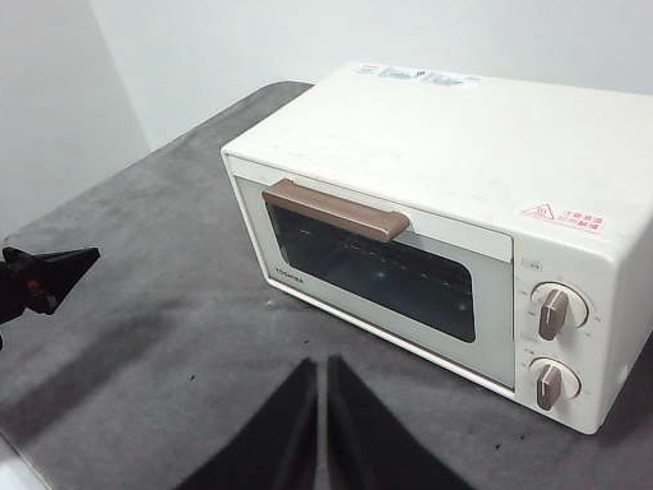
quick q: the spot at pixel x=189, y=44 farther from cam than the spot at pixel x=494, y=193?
yes
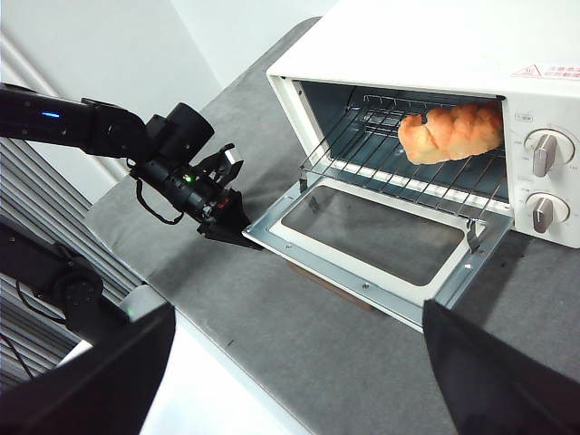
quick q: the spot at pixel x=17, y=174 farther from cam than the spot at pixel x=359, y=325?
yes
